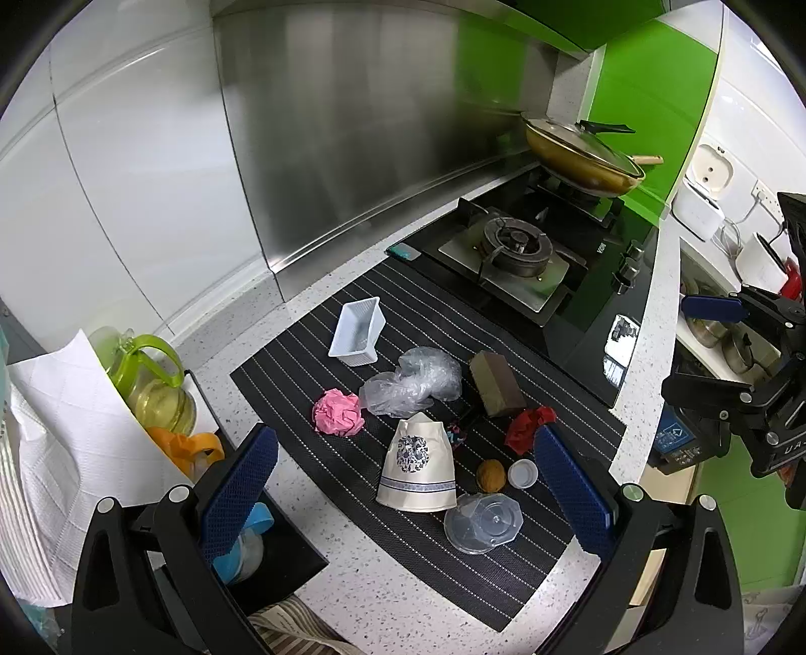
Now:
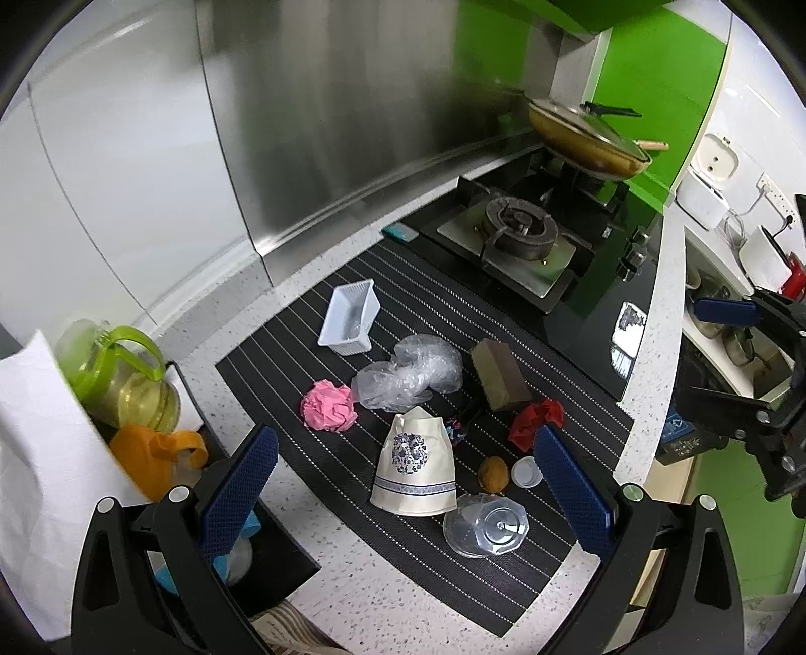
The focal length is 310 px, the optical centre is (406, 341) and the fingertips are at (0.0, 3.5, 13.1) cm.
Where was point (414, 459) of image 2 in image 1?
[416, 460]
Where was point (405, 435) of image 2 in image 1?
[408, 437]
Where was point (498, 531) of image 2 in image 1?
[494, 525]
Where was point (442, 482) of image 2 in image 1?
[443, 481]
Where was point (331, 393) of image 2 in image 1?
[341, 400]
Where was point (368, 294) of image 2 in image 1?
[374, 310]
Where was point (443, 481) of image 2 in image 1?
[444, 481]
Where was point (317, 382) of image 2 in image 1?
[327, 390]
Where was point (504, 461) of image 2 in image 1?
[500, 464]
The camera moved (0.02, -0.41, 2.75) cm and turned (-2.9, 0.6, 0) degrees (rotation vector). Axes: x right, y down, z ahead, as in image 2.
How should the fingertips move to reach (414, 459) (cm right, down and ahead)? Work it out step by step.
Match in image 1: (416, 460)
Lens distortion: small
Without the rotation = (416, 460) rotated by (2.9, -0.6, 0) degrees = (413, 442)
Parallax in y = 442 − 459 = -17 px
Pixels from centre = 442 − 341 = 101 px
Depth = (focal length × move down − pixels from centre × move ahead) / parallax = (310 × (-0.41) − 101 × 2.75) / (-17) = (-127.1 − 277.75) / (-17) = -404.85 / (-17) = 23.8 cm
Right of the camera ≈ 0.7 cm
Down from the camera ≈ 9.6 cm
From the fingertips = (right, down, depth) − fingertips = (0.7, 9.6, 23.8) − (0.0, 3.5, 13.1) = (0.7, 6.1, 10.7) cm
Between the fingers? no
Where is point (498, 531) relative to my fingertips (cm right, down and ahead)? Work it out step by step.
Match in image 1: (494, 525)
Lens distortion: too large to triangulate
Estimated depth ≈ 19.3 cm
Right of the camera ≈ 7.0 cm
Down from the camera ≈ 14.3 cm
From the fingertips = (right, down, depth) − fingertips = (7.0, 14.3, 19.3) − (0.0, 3.5, 13.1) = (7.0, 10.8, 6.2) cm
Between the fingers? no
